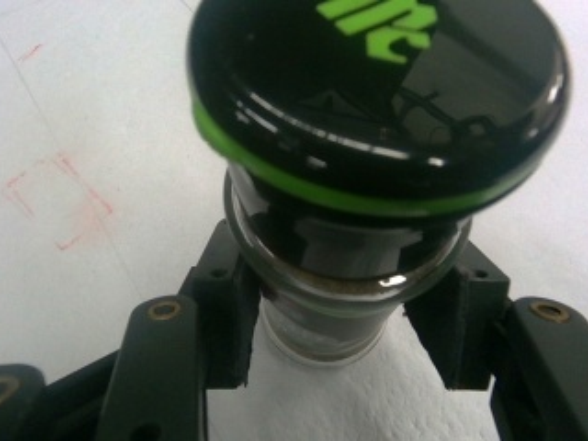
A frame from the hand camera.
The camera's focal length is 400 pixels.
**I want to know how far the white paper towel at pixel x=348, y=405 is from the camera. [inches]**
5 inches.

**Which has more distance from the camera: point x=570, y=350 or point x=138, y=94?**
Point x=138, y=94, by depth.

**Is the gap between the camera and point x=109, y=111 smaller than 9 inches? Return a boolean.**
True

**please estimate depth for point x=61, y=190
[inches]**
It's roughly 6 inches from the lens.

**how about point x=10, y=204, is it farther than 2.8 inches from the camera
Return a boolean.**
True

